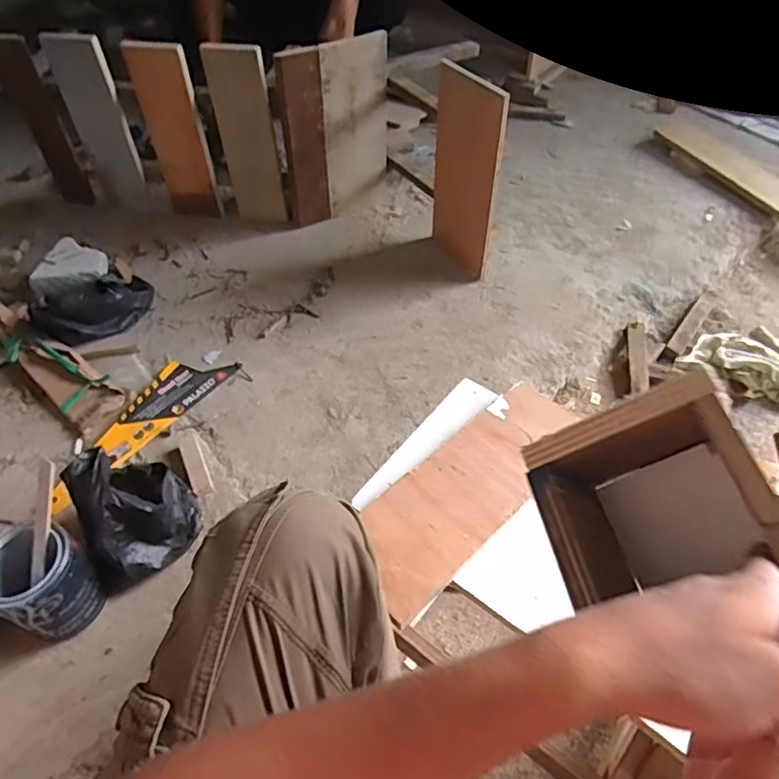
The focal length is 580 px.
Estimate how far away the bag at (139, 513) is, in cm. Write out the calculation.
Endpoints: (95, 447), (148, 579)
Real span ≈ 19.3 cm
Span in pixels = √((148 − 95)² + (579 − 447)²) = 142 px
Distance from the camera = focal length × real span ÷ span in pixels = 580 × 19.3 ÷ 142 = 78.8 cm
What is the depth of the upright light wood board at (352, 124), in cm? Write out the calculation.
Endpoints: (328, 43), (339, 213)
Real span ≈ 35.7 cm
Span in pixels = √((339 − 328)² + (213 − 43)²) = 170 px
Distance from the camera = focal length × real span ÷ span in pixels = 580 × 35.7 ÷ 170 = 121.8 cm
